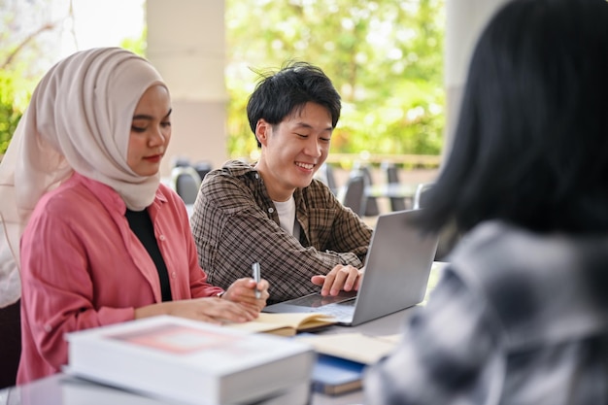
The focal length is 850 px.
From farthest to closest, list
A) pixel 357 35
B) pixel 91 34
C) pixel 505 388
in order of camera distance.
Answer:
1. pixel 357 35
2. pixel 91 34
3. pixel 505 388

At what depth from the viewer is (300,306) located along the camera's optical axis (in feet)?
6.20

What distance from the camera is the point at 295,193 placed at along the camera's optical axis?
8.02 feet

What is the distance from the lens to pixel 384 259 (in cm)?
167

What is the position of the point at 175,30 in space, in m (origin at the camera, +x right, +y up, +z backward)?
(-1.12, 1.49, -7.33)

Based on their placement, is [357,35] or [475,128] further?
[357,35]

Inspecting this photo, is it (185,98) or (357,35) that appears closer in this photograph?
(185,98)

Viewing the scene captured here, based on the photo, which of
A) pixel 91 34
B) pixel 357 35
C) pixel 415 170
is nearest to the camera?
pixel 91 34

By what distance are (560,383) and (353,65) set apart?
14081mm

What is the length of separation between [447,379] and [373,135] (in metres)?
12.5

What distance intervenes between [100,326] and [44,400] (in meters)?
0.26

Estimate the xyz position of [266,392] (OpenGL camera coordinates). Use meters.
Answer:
(-0.05, -0.23, -1.04)

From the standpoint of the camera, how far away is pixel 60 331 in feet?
4.88

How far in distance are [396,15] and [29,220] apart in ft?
43.9

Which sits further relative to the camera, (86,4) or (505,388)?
(86,4)

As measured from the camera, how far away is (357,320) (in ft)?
5.49

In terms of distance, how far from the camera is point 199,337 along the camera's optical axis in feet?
3.61

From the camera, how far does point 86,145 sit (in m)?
1.62

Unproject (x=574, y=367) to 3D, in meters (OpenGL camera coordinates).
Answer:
(0.29, -0.18, -0.92)

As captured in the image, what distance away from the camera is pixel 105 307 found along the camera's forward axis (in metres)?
1.55

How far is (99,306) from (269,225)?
0.70 metres

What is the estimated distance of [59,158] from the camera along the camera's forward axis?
1.71 m

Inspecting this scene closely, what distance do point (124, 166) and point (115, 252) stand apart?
17cm
